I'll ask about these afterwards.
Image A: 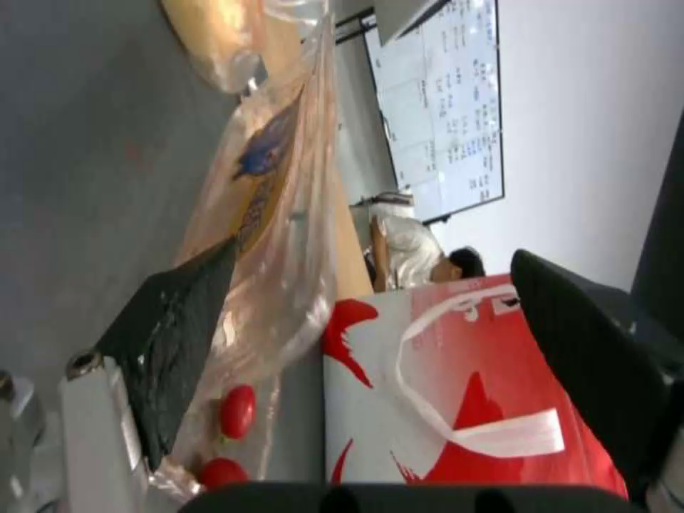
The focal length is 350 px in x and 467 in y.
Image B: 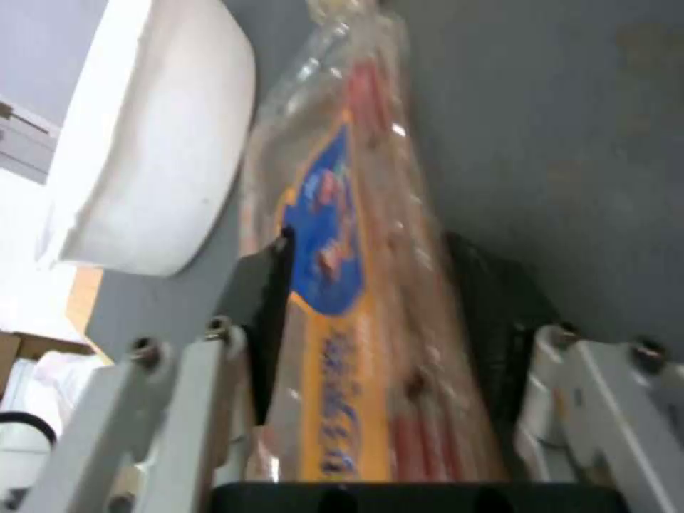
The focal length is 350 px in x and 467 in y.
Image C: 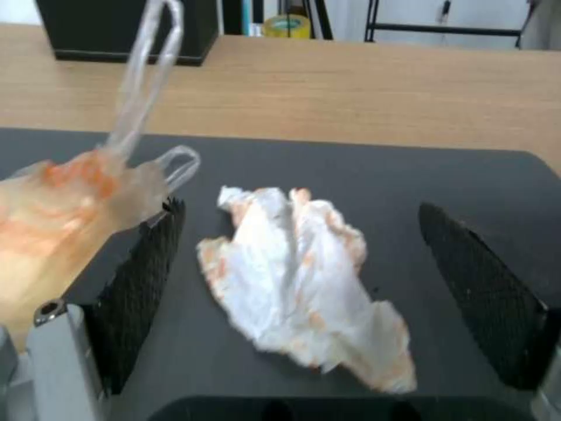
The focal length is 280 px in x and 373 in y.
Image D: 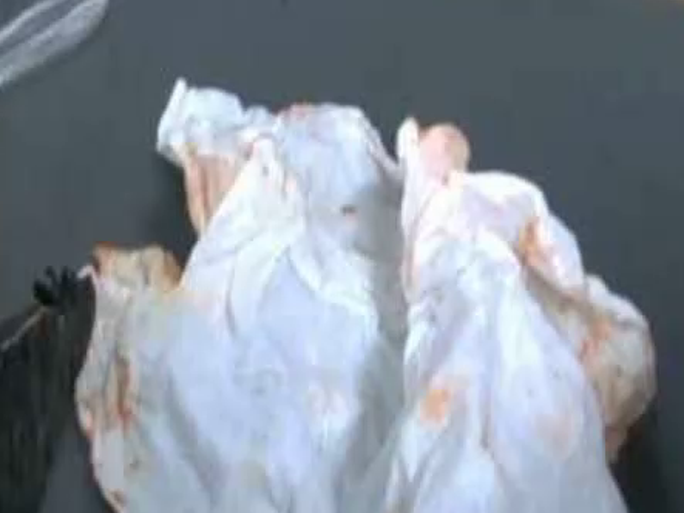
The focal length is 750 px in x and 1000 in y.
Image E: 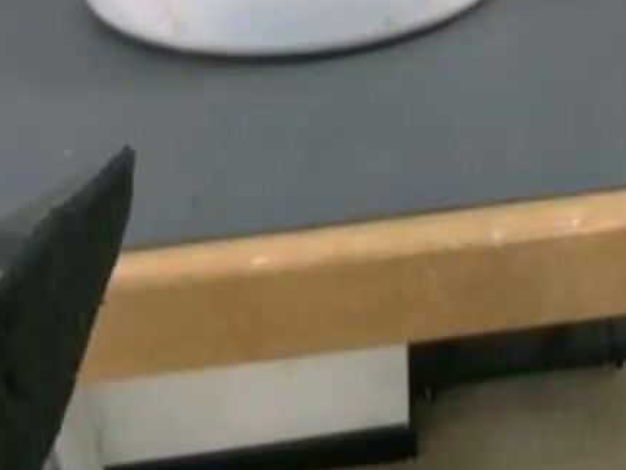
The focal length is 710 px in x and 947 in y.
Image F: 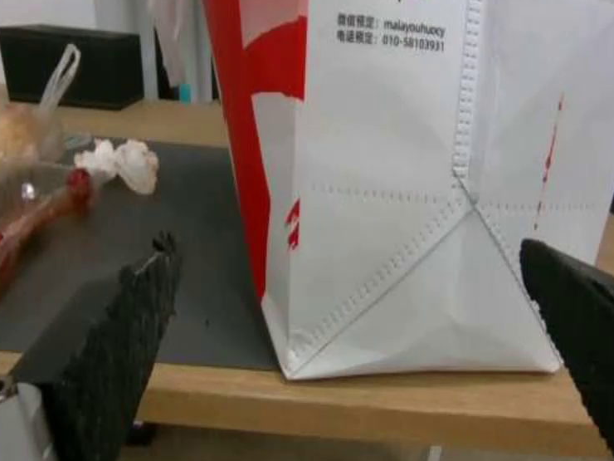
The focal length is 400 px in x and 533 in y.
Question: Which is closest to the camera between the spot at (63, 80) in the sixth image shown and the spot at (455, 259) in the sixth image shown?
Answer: The spot at (455, 259) in the sixth image shown.

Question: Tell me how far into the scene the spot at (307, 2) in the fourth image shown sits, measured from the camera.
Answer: 7.1in.

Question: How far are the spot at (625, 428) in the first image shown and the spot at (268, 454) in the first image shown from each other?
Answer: 10.0in.

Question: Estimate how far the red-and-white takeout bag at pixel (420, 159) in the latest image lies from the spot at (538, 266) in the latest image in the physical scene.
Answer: 4.8in.

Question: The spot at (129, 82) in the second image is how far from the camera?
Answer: 7.5in.

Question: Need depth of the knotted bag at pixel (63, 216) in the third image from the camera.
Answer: 4.7in.

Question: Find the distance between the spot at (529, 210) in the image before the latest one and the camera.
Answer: 6.9in.

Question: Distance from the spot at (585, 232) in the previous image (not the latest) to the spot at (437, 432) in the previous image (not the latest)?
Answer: 40.4in.

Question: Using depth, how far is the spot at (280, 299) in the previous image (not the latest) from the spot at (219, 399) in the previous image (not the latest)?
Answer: 37.6in.

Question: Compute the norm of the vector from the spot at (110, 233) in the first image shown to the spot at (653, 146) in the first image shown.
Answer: 149.8in.

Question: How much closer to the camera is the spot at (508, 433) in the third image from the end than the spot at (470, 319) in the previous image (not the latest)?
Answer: 3.4in.

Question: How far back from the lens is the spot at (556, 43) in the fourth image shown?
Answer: 7.1in.

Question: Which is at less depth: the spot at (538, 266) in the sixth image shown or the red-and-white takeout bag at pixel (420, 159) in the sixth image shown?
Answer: The spot at (538, 266) in the sixth image shown.

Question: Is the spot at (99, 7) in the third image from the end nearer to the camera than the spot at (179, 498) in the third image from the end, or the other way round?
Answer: The spot at (179, 498) in the third image from the end.

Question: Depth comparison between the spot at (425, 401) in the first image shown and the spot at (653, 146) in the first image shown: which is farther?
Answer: The spot at (653, 146) in the first image shown.

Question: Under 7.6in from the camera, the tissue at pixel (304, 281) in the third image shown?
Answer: Yep.

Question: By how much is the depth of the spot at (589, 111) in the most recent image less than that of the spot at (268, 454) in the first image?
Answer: 2.1in.

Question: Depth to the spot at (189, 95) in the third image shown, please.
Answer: 11.5in.

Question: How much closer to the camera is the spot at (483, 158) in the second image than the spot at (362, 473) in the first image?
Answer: 8.0in.

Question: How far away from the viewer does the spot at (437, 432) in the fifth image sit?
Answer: 45.6in.

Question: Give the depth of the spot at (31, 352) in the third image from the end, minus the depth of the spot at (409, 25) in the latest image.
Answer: -4.3in.

